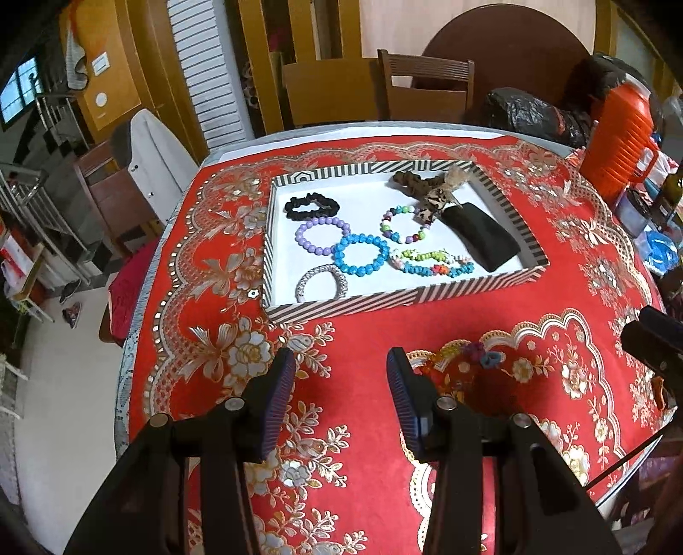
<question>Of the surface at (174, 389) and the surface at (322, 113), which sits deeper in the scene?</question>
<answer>the surface at (322, 113)</answer>
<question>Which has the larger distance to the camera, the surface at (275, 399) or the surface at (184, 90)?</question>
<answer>the surface at (184, 90)</answer>
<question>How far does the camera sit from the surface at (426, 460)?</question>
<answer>2.6 in</answer>
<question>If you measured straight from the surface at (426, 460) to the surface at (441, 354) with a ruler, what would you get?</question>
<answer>7.4 in</answer>
